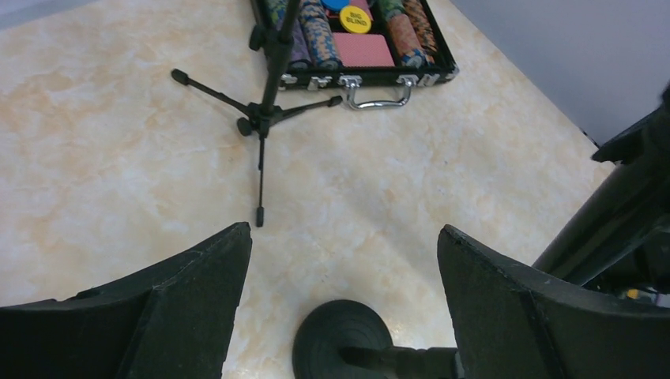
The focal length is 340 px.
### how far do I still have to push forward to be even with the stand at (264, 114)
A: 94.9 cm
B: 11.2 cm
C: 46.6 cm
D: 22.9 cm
D

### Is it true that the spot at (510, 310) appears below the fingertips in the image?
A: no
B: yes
B

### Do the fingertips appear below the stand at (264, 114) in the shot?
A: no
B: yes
B

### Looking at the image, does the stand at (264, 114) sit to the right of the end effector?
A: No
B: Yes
A

